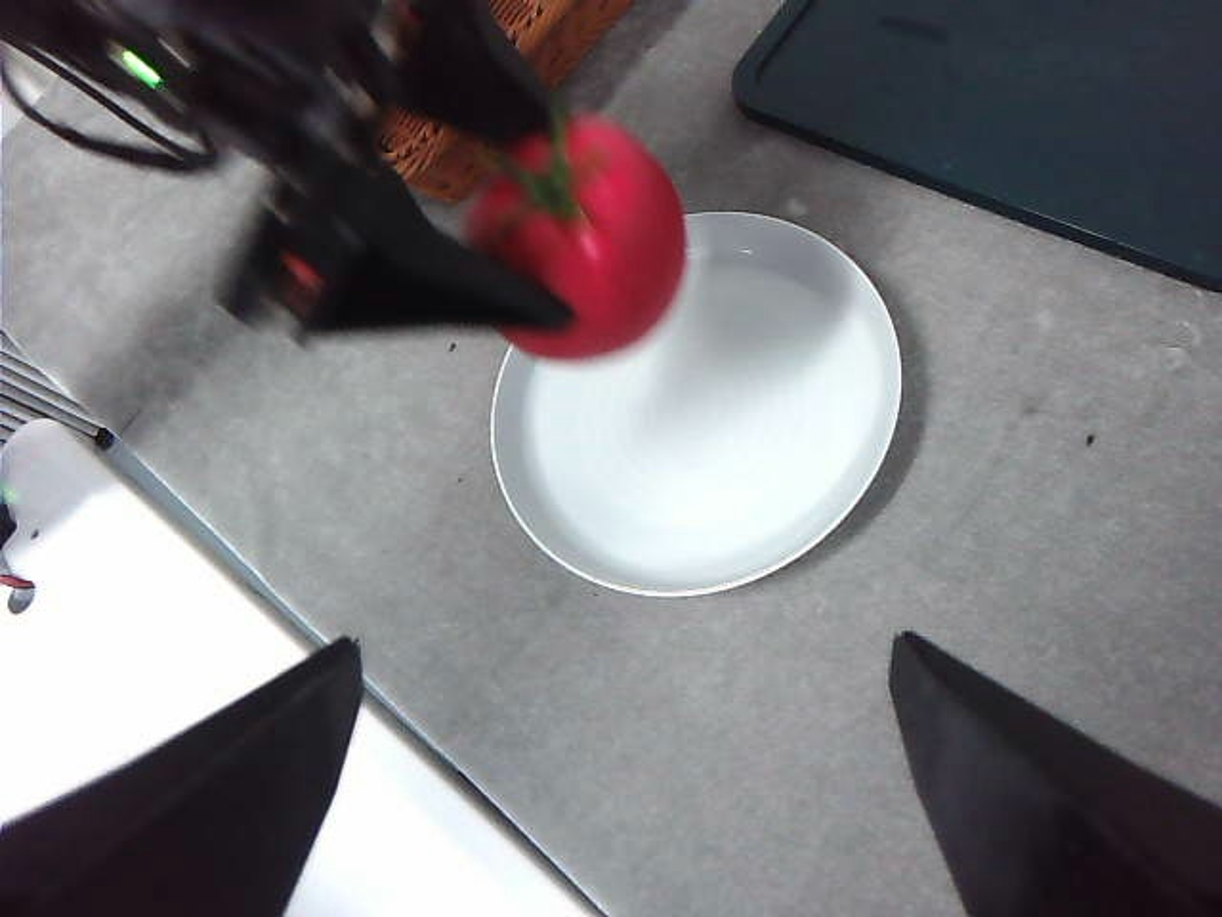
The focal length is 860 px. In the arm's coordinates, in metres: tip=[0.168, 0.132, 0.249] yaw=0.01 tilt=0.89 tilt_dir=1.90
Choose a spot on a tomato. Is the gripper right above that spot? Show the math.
Tomato: pixel (594, 237)
Spot straight below the gripper: (845, 802)
Offset right in the image ≈ -0.037 m
Offset up in the image ≈ 0.141 m
Image right, in the arm's axes = (cos(yaw), sin(yaw)) = (cos(0.01), sin(0.01)) = (1.000, 0.010)
Image up, in the arm's axes = (-sin(yaw), cos(yaw)) = (-0.010, 1.000)
Move = offset right · image right + offset up · image up = -0.037 · (1.000, 0.010) + 0.141 · (-0.010, 1.000) = (-0.038, 0.141) m
New position = tip + move = (0.168, 0.132) + (-0.038, 0.141) = (0.130, 0.273) m
Length of the move = √((-0.038)² + 0.141²) = 0.146 m
Lined up (within 0.02 m)? 0.146 ≥ 0.02, so no
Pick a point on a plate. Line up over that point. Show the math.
Plate: pixel (764, 461)
Spot straight below the gripper: (845, 802)
Offset right in the image ≈ -0.019 m
Offset up in the image ≈ 0.135 m
Image right, in the arm's axes = (cos(yaw), sin(yaw)) = (cos(0.01), sin(0.01)) = (1.000, 0.010)
Image up, in the arm's axes = (-sin(yaw), cos(yaw)) = (-0.010, 1.000)
Move = offset right · image right + offset up · image up = -0.019 · (1.000, 0.010) + 0.135 · (-0.010, 1.000) = (-0.020, 0.135) m
New position = tip + move = (0.168, 0.132) + (-0.020, 0.135) = (0.148, 0.267) m
Length of the move = √((-0.020)² + 0.135²) = 0.136 m
Lined up before the move (within 0.02 m)? 0.136 ≥ 0.02, so no
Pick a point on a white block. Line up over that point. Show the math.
White block: pixel (155, 690)
Spot straight below the gripper: (845, 802)
Offset right in the image ≈ -0.330 m
Offset up in the image ≈ 0.056 m
Image right, in the arm's axes = (cos(yaw), sin(yaw)) = (cos(0.01), sin(0.01)) = (1.000, 0.010)
Image up, in the arm's axes = (-sin(yaw), cos(yaw)) = (-0.010, 1.000)
Move = offset right · image right + offset up · image up = -0.330 · (1.000, 0.010) + 0.056 · (-0.010, 1.000) = (-0.331, 0.053) m
New position = tip + move = (0.168, 0.132) + (-0.331, 0.053) = (-0.163, 0.185) m
Length of the move = √((-0.331)² + 0.053²) = 0.335 m
Lined up before the move (within 0.02 m)? 0.335 ≥ 0.02, so no
